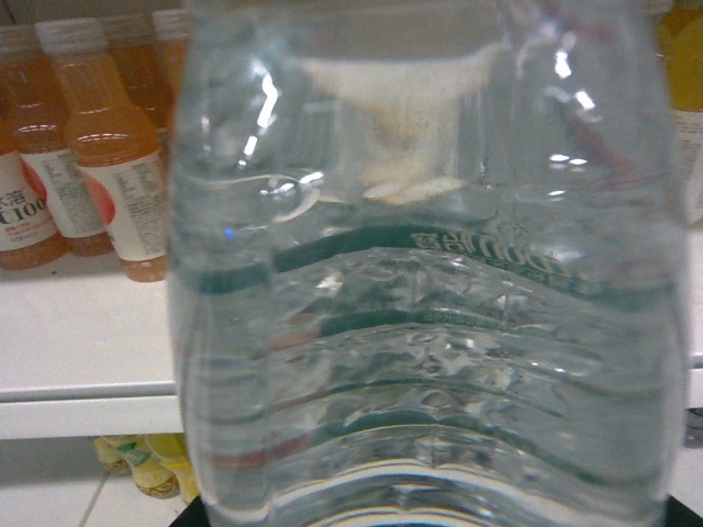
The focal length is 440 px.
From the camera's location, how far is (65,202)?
1.308 ft

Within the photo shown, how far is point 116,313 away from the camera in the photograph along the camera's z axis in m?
0.35

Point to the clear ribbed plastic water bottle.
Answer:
(428, 286)

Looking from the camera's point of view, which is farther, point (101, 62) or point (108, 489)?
point (108, 489)

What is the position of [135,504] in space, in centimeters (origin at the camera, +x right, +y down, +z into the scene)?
(-27.4, 28.4, 53.3)

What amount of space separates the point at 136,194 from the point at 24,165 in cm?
13.4

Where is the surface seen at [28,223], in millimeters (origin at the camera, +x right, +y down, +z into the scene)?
(-309, -48, 404)

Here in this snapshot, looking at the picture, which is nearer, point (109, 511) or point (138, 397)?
point (138, 397)

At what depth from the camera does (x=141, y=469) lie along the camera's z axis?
498 millimetres

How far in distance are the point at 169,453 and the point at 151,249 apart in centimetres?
21.6

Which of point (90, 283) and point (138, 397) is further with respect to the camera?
point (90, 283)

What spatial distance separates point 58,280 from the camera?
0.40 metres

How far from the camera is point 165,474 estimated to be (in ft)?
1.68

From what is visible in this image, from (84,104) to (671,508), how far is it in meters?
0.39

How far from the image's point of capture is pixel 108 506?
1.750 ft

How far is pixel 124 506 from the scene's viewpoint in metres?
0.53

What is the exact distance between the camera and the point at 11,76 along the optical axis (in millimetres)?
356

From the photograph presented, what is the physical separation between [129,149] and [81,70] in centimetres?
6.0
